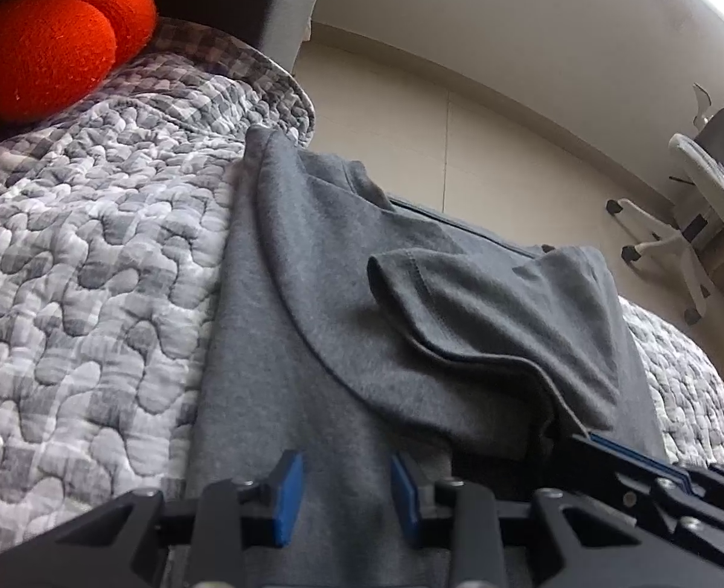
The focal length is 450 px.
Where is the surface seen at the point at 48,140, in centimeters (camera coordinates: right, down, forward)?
(-21.3, -11.5, 24.8)

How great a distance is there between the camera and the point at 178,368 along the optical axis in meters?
0.172

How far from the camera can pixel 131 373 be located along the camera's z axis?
6.39 inches

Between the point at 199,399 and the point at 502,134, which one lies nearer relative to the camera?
the point at 199,399

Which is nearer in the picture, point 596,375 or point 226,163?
point 596,375

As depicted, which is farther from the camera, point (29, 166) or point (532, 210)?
point (532, 210)

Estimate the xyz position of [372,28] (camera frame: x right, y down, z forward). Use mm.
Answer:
(55, -1129, 1678)

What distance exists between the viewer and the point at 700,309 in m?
1.293

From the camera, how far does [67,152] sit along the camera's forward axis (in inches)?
9.72

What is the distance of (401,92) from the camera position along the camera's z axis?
159.9 cm

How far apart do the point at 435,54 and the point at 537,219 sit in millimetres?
918

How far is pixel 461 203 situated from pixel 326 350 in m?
1.073

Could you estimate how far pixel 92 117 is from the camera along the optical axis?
0.886ft

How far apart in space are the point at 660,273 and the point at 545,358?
5.269 ft

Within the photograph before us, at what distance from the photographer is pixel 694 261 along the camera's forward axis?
137.6 cm

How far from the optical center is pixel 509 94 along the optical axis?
176.9 centimetres

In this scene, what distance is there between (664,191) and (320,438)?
7.681 feet

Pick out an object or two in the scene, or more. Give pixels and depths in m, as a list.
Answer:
- quilted grey-and-white cover [48, 305]: 0.168 m
- grey T-shirt [325, 317]: 0.209 m
